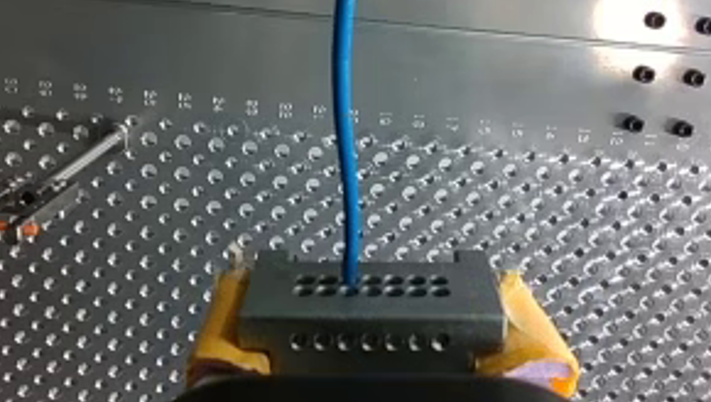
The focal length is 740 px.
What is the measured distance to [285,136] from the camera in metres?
0.44

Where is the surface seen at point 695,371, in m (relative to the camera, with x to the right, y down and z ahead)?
(0.226, 0.113, 0.494)

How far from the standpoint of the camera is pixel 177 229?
1.510 ft

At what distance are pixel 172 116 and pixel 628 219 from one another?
0.939 feet

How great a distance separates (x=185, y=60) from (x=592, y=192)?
0.846ft

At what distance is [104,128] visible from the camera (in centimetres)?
44.1

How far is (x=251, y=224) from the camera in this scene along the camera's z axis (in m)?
0.46

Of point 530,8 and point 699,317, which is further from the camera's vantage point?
point 699,317

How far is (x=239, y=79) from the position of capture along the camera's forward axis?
16.99 inches

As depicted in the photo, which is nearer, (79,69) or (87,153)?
(87,153)

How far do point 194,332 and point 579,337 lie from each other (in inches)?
9.92

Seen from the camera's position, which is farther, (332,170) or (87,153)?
(332,170)

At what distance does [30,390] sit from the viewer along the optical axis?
1.630 feet

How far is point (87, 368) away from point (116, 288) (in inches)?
2.49

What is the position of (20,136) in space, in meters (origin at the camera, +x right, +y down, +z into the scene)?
(-0.199, -0.039, 0.441)

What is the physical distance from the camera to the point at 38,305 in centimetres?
47.6

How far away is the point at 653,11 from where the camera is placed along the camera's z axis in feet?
1.38

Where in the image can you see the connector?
[371, 297]
